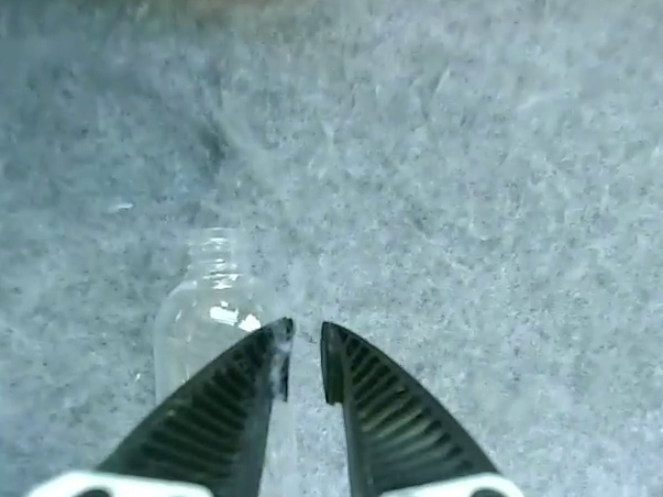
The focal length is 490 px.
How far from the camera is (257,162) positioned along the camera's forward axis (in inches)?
6.93

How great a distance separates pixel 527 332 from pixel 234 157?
132 millimetres

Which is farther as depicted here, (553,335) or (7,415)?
(553,335)

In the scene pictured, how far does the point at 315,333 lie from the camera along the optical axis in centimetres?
18.3

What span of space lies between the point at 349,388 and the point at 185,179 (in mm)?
102

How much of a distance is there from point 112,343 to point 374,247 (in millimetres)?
97

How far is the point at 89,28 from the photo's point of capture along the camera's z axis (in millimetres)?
165

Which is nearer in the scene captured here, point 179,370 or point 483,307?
point 179,370

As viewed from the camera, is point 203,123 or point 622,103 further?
point 622,103

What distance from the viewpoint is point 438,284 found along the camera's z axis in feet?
0.622

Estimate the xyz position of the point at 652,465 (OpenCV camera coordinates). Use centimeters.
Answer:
(13.8, 9.3, 21.0)

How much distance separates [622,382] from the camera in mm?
206

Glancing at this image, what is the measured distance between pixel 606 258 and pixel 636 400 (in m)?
0.062

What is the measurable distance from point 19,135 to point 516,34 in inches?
7.13

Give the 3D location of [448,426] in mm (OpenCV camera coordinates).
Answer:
(22, 33, 93)

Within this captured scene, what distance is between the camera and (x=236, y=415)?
0.305ft

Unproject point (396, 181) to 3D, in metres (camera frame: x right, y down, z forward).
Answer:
(0.024, -0.025, 0.185)

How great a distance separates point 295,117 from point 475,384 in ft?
0.405

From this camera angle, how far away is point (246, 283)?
178 mm

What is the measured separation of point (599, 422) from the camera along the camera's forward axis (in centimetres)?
20.5

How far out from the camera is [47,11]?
0.535 feet
